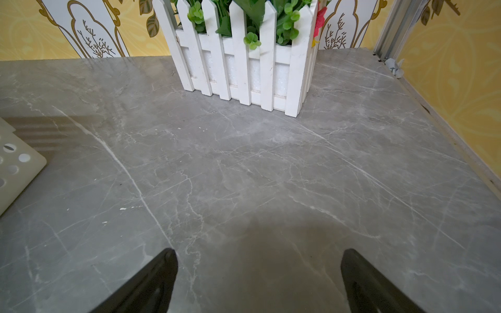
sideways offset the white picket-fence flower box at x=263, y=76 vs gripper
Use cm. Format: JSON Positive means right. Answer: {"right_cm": 0.8}
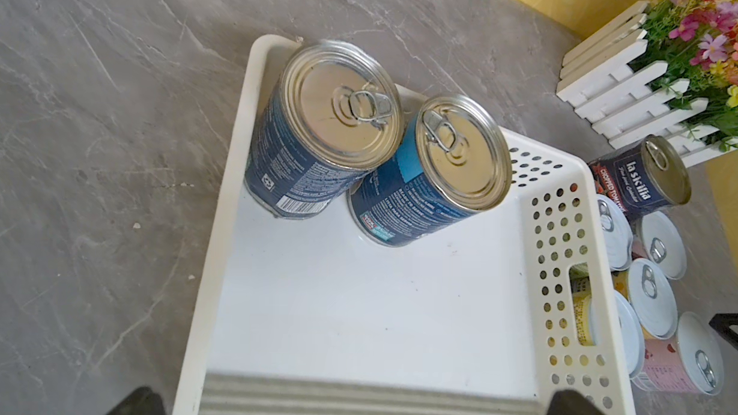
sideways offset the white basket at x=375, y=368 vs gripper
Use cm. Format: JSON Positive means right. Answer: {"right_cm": 2.2}
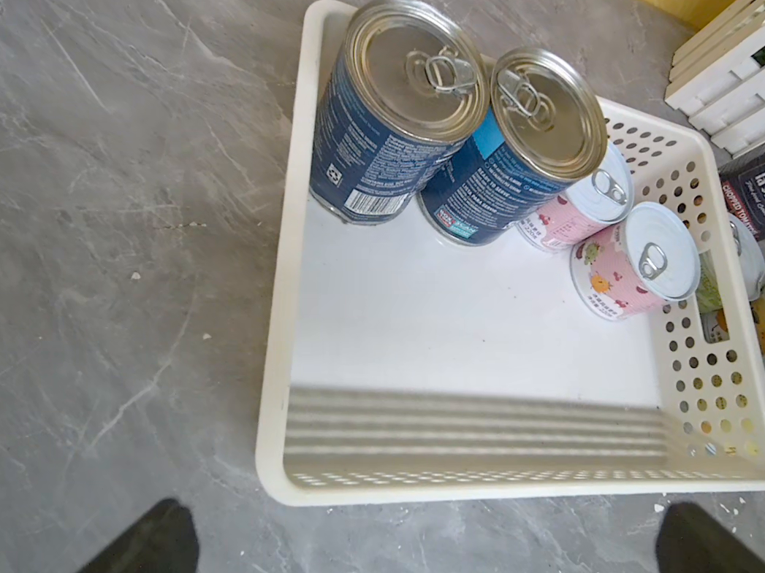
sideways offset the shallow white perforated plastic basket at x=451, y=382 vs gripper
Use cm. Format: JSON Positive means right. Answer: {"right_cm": 2.3}
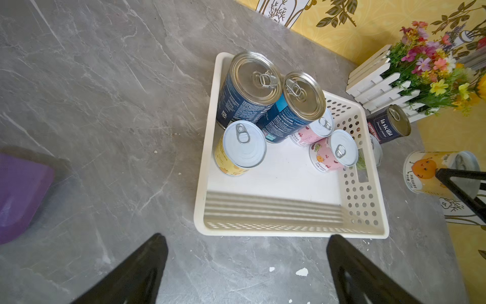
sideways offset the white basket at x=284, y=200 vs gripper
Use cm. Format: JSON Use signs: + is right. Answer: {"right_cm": 7.9}
